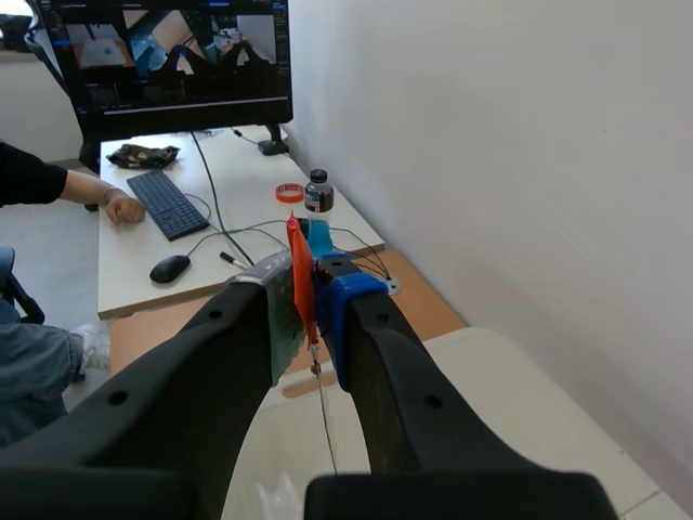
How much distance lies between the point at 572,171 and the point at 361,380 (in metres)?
0.62

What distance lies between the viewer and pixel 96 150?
81.20 inches

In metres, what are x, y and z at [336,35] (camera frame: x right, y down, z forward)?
(-0.044, -0.606, 1.146)

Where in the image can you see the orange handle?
(298, 277)

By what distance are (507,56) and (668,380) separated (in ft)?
1.71

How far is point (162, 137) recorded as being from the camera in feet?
5.40

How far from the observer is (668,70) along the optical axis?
0.47 meters

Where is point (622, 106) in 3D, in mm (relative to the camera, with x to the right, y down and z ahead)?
(339, -190, 525)

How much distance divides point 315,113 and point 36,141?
2.24 metres

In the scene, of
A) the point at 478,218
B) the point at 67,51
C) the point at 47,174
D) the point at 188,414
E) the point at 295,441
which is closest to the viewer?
the point at 188,414

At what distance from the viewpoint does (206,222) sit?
1.16 m

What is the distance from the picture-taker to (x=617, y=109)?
0.53 metres

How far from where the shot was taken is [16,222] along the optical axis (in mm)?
2333

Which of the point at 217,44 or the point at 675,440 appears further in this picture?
the point at 217,44

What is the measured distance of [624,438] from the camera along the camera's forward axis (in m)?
0.64

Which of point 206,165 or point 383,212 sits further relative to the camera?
point 206,165

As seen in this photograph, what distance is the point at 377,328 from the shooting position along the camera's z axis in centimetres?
8.7

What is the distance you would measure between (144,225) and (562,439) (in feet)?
3.60
